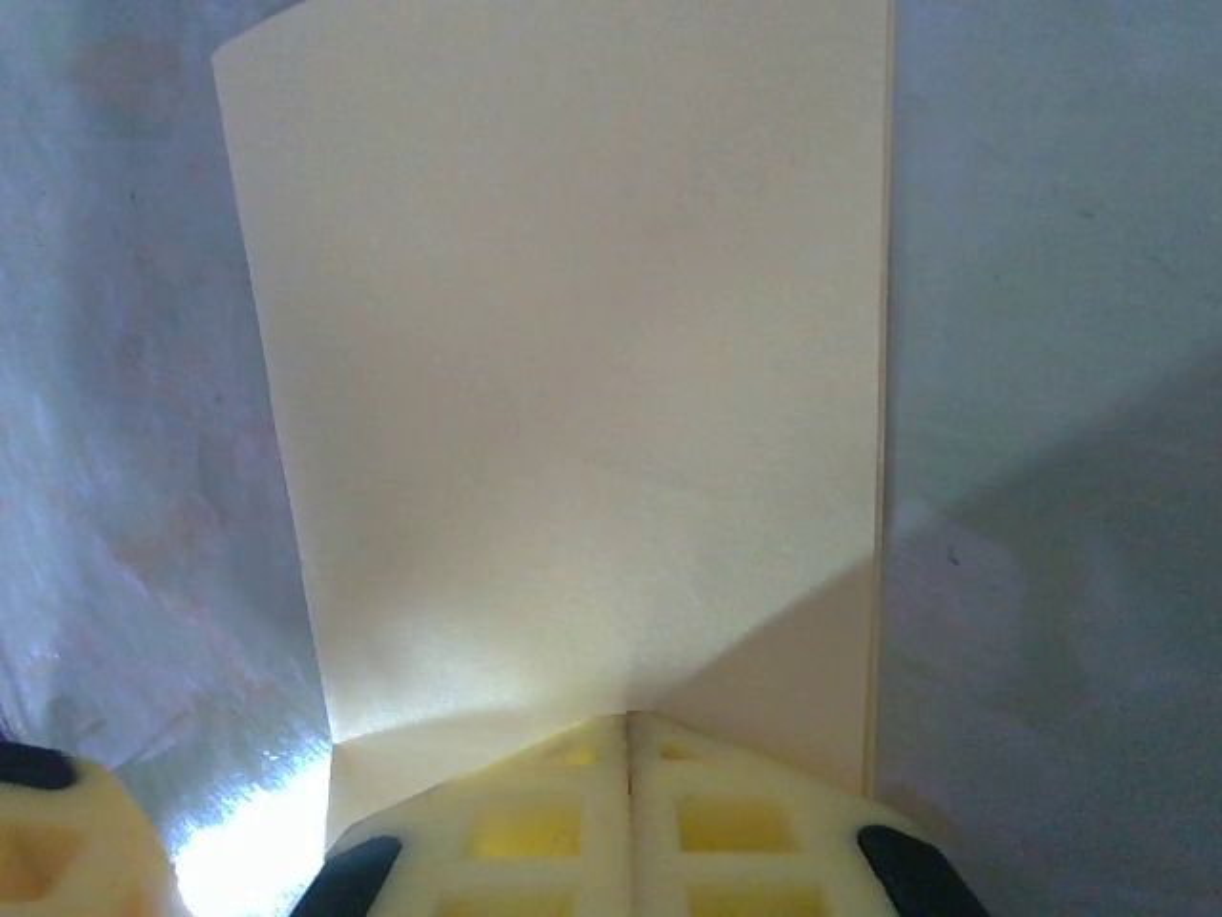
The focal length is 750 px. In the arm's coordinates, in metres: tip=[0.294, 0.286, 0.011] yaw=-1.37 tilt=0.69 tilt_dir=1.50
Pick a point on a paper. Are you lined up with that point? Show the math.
Paper: pixel (566, 247)
Going straight down, the gripper lands at: (641, 741)
Gap right in the picture: about -0.008 m
Gap up in the picture: about 0.061 m
Picture right, in the arm's axes = (cos(yaw), sin(yaw)) = (cos(-1.37), sin(-1.37)) = (0.199, -0.980)
Picture up, in the arm's axes = (-sin(yaw), cos(yaw)) = (0.980, 0.199)
Move = gap right * picture right + gap up * picture up = -0.008 * (0.199, -0.980) + 0.061 * (0.980, 0.199) = (0.058, 0.020) m
Goal = tip + move = (0.294, 0.286) + (0.058, 0.020) = (0.352, 0.306) m
Distance to move = sqrt(0.058^2 + 0.020^2) = 0.061 m
Lined up (within 0.02 m)? 0.061 >= 0.02, so no
